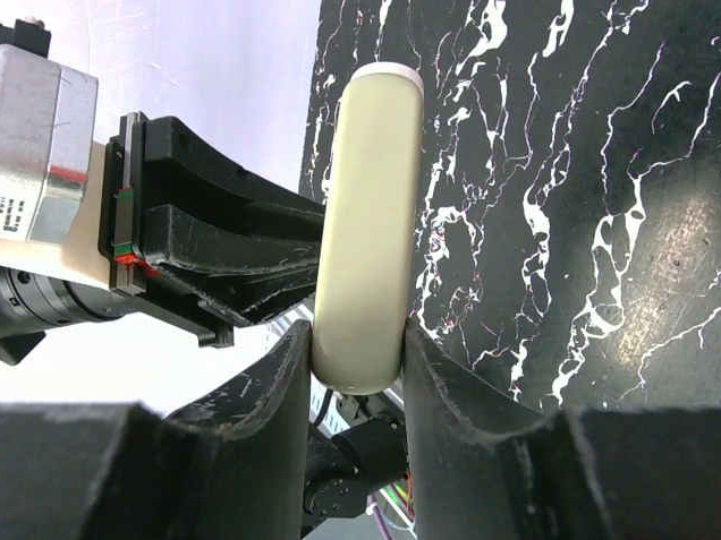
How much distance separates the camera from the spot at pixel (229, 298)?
20.9 cm

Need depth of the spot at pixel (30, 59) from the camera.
11.6 cm

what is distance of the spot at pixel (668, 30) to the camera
23.0 cm

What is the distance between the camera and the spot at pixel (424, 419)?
10.3 cm

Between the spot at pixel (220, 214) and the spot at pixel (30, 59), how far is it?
9.7 cm

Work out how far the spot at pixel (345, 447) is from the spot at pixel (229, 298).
24.9 cm

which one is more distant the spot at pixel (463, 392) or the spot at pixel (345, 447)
the spot at pixel (345, 447)

